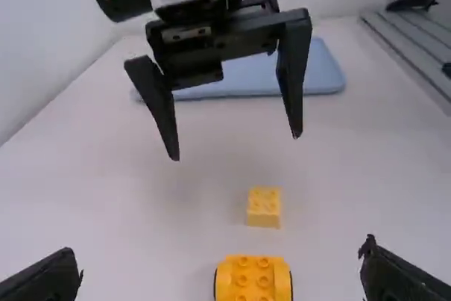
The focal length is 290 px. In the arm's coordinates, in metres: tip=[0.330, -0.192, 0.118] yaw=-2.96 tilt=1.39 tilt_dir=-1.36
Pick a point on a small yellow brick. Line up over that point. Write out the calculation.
Small yellow brick: pixel (264, 208)
Going straight down, the gripper lands: below the picture
Gap right in the picture ≈ 0.023 m
Gap up in the picture ≈ 0.143 m
Picture right, in the arm's axes = (cos(yaw), sin(yaw)) = (cos(-2.96), sin(-2.96)) = (-0.984, -0.181)
Picture up, in the arm's axes = (-sin(yaw), cos(yaw)) = (0.181, -0.984)
Move = gap right × picture right + gap up × picture up = 0.023 × (-0.984, -0.181) + 0.143 × (0.181, -0.984) = (0.003, -0.145) m
Goal = tip + move = (0.330, -0.192) + (0.003, -0.145) = (0.333, -0.337) m
Length of the move = √(0.003² + (-0.145)²) = 0.145 m
Lined up already (within 0.02 m)? 0.145 ≥ 0.02, so no
